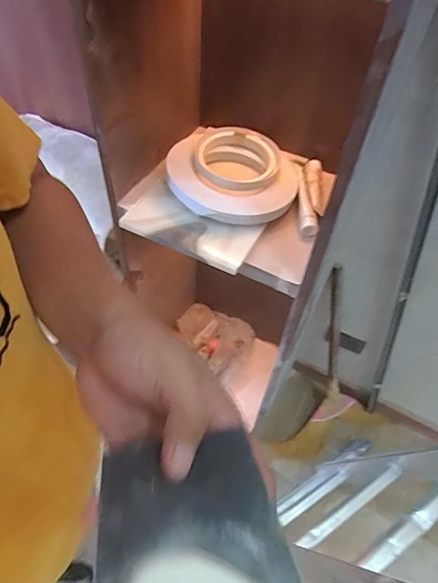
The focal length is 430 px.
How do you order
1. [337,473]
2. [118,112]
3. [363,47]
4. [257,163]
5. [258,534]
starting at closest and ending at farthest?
[258,534] → [363,47] → [118,112] → [257,163] → [337,473]

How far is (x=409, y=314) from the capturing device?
1154 millimetres

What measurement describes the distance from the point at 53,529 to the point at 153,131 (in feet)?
2.598

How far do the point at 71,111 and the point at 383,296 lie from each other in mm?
1007

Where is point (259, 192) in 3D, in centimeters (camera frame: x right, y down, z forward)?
(8.2, -20.1, 86.5)

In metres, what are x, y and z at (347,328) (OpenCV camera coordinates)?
(0.388, 0.112, 1.298)

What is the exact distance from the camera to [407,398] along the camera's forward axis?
4.458 ft

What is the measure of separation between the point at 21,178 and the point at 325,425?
1.487 m

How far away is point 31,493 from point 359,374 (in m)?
1.243

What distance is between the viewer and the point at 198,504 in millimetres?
214

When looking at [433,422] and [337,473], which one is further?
[433,422]

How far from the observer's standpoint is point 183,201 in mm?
828

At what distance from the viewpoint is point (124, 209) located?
0.869 m

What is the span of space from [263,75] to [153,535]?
2.997 ft

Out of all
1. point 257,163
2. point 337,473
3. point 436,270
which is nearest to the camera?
point 257,163

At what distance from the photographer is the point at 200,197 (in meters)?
0.813

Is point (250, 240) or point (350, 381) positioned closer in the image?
point (250, 240)

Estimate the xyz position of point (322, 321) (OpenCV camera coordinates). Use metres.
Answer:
(0.322, 0.094, 1.326)

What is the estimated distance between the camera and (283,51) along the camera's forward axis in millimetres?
816

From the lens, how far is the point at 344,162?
64.2 centimetres

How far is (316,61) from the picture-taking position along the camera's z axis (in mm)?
765

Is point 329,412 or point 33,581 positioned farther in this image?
point 329,412

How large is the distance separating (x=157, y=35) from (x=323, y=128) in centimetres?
37.0
